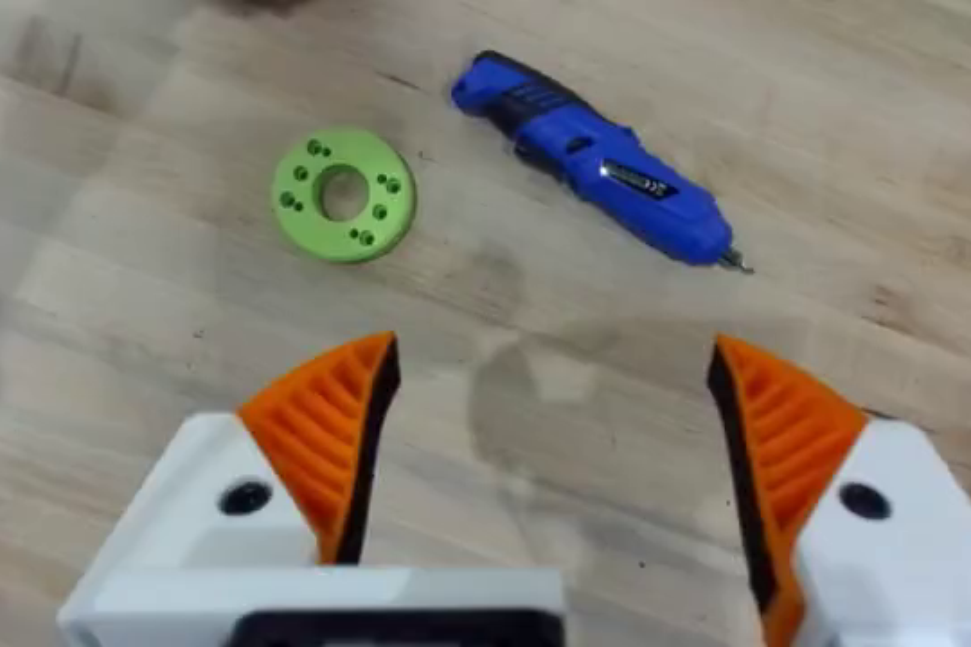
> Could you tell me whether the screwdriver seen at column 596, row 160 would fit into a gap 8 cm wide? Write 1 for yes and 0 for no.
1
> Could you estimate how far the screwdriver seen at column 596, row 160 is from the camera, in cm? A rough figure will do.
It's roughly 41 cm from the lens.
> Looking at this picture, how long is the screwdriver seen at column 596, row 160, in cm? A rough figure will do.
I'd put the screwdriver seen at column 596, row 160 at 22 cm.
